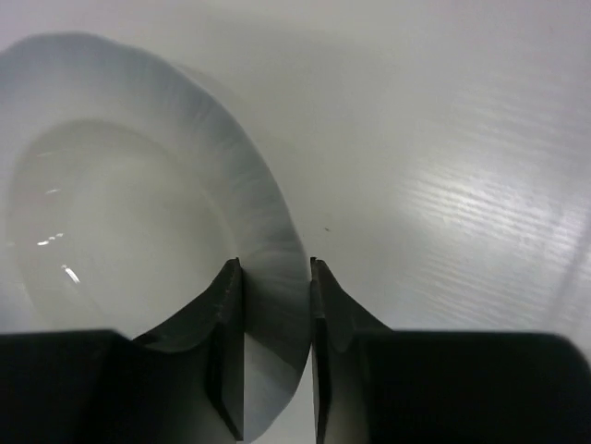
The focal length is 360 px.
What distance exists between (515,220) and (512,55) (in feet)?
0.208

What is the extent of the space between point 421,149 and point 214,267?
3.99 inches

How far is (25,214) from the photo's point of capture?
0.168m

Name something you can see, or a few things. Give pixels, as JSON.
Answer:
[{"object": "clear plate", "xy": [129, 203]}]

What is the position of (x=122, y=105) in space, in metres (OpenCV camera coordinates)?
(-0.072, -0.047, 0.146)

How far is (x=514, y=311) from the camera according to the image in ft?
0.492

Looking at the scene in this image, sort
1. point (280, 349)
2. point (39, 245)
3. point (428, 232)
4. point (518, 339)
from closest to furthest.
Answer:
point (518, 339) → point (280, 349) → point (428, 232) → point (39, 245)

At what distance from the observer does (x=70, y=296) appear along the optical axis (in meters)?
0.177

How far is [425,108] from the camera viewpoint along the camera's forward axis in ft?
0.474

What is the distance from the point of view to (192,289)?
0.165 m

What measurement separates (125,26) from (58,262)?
0.116m

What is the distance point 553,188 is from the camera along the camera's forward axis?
0.458 feet

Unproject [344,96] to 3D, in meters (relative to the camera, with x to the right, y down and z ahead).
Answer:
(0.019, -0.052, 0.150)

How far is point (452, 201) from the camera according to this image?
148mm

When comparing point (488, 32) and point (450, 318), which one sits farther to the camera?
point (450, 318)

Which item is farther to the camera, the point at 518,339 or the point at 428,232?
the point at 428,232

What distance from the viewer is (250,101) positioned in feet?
0.514

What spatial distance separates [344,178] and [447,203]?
0.043 metres
